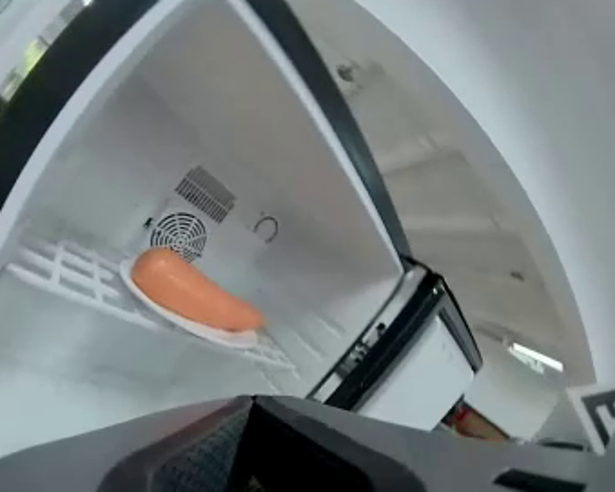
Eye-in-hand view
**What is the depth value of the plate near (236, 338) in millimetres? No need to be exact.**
273 millimeters.

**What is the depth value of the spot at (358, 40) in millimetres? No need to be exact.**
1152 millimeters.

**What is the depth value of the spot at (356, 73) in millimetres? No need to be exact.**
2448 millimeters.

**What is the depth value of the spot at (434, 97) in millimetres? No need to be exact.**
1188 millimeters.

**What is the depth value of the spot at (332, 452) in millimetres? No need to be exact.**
64 millimeters.

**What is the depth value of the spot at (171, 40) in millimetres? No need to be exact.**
144 millimeters.

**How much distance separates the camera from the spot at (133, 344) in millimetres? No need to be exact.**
357 millimeters.

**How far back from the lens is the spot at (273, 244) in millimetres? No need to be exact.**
470 millimeters.

